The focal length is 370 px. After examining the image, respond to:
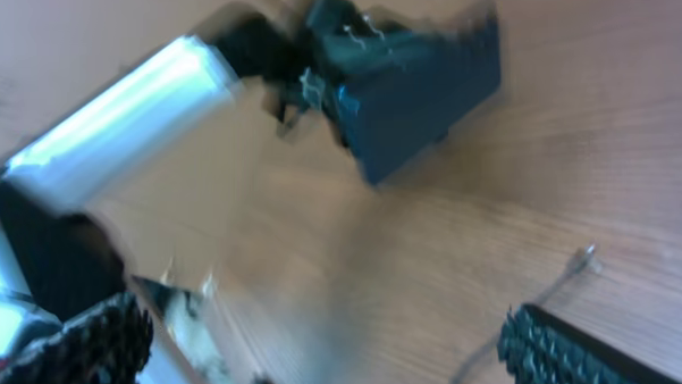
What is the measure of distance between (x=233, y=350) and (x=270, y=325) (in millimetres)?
131

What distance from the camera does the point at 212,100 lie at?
336 millimetres

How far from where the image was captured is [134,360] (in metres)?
0.09

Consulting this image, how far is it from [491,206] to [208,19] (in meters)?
0.75

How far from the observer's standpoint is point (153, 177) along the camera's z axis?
2.851ft

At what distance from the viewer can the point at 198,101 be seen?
330mm

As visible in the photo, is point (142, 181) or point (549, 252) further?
point (142, 181)

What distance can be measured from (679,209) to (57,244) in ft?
1.67

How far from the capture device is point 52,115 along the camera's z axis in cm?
72.6

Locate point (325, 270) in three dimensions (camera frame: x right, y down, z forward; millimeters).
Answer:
(-27, 134, 630)

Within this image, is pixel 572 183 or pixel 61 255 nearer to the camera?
pixel 61 255

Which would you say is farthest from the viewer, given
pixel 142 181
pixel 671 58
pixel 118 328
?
pixel 142 181

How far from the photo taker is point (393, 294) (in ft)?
1.62

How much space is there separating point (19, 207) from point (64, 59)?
0.61 metres

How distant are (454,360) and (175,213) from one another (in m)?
0.74

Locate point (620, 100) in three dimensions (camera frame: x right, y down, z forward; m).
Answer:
(0.289, -0.095, 0.381)

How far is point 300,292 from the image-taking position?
0.66m

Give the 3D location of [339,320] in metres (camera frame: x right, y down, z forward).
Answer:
(-0.002, 0.191, 0.549)

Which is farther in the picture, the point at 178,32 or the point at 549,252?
the point at 178,32

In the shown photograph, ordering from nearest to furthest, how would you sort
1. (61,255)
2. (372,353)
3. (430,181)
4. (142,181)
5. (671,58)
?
(61,255) < (671,58) < (372,353) < (430,181) < (142,181)

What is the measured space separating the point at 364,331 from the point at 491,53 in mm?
380

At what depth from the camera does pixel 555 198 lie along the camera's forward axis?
0.39 m

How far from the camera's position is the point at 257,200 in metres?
1.00
